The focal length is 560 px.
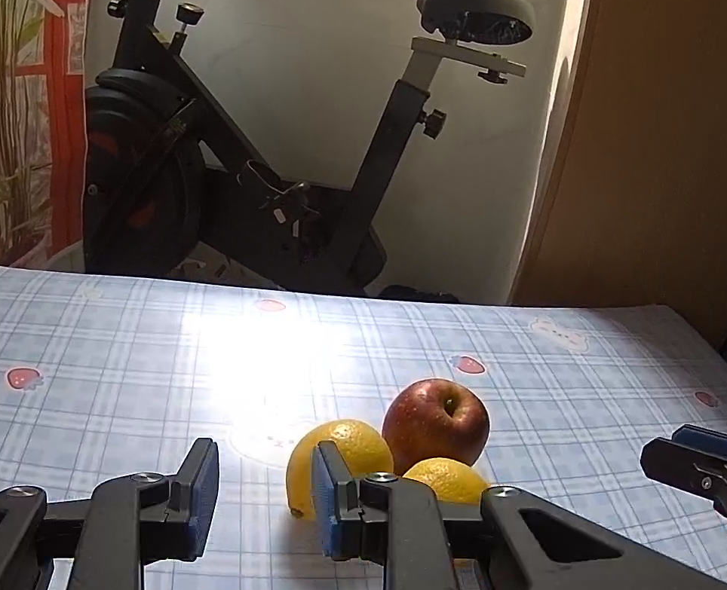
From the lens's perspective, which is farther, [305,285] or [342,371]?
[305,285]

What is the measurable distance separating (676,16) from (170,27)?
3.047 ft

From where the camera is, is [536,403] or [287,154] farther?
[287,154]

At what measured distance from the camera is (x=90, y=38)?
3.671 feet

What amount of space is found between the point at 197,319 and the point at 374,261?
2.350 ft

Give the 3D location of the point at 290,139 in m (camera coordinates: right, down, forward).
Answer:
(-0.170, -0.382, 1.345)

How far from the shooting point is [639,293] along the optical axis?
68.2 centimetres

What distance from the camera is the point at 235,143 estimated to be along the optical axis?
3.487 feet

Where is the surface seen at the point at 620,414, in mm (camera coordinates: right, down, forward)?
(228, 99, 450)

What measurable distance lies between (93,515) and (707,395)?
1.939 ft

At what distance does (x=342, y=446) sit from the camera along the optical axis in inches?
11.42

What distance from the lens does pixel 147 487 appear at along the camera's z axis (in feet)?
0.322

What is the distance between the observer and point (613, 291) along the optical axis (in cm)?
69.0

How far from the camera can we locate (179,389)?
0.378 meters

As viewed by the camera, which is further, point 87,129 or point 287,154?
point 287,154

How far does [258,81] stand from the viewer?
129.6 cm

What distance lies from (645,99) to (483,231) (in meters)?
0.785
